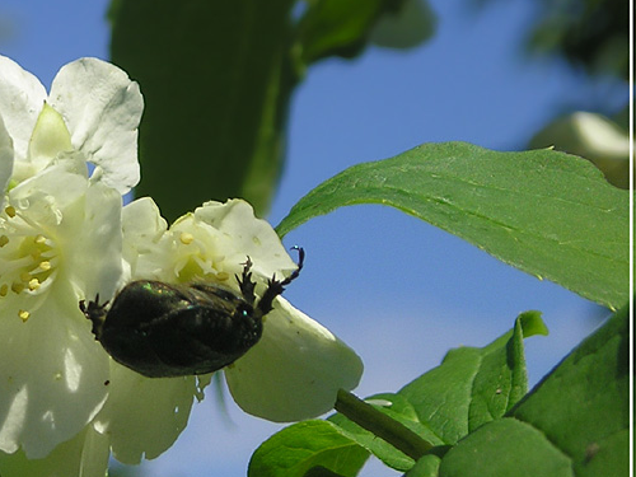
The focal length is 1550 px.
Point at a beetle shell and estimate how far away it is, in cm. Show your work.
Position in the image: (182, 323)
Opposite edges: (96, 336), (297, 275)
Span in pixels = √((297 − 96)² + (336 − 275)²) = 210 px
Real span ≈ 2.1 cm
Depth = focal length × real span ÷ span in pixels = 1550 × 2.1 ÷ 210 = 15.5 cm
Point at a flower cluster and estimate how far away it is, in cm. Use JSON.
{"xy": [22, 253], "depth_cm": 17.1}
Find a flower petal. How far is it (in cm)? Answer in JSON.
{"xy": [31, 379], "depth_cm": 16.5}
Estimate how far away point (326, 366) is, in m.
0.165
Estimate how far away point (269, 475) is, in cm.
18.0
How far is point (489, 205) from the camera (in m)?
0.166
